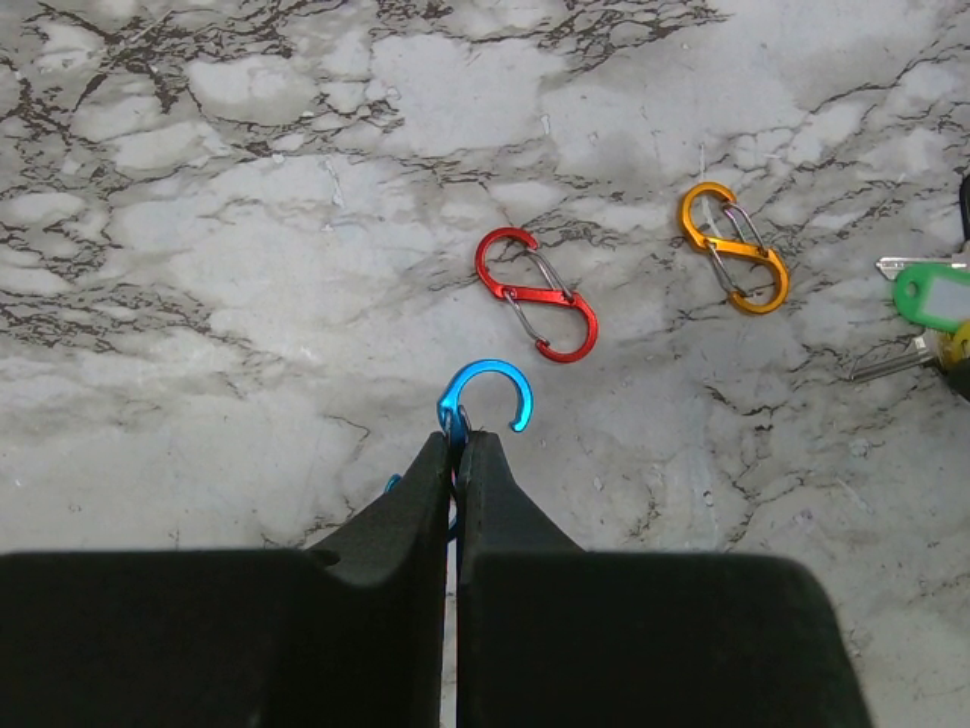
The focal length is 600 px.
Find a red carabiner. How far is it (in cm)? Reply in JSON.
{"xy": [556, 294], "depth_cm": 19.5}
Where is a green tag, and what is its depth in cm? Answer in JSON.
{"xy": [931, 291], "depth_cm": 21.4}
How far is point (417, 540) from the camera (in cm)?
8.1
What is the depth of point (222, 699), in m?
0.029
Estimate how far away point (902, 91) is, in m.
0.218
